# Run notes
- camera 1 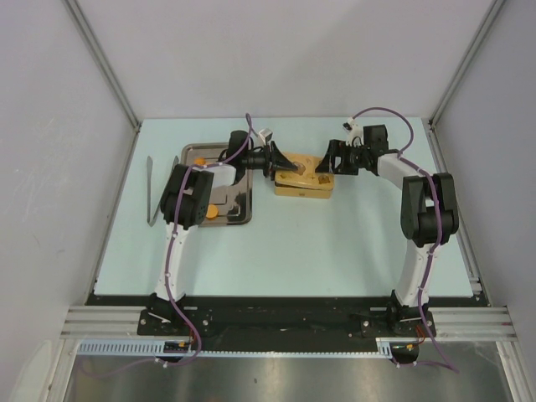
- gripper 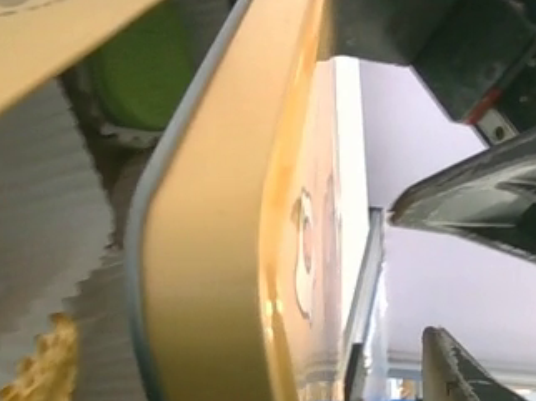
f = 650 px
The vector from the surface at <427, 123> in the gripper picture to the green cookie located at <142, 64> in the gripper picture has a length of 0.581 m.
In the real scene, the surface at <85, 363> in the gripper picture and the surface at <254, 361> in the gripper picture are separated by 0.141 m, point to point.
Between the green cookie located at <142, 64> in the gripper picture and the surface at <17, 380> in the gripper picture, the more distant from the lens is the green cookie located at <142, 64> in the gripper picture.
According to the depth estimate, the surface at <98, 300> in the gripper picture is 0.188 m from the camera.
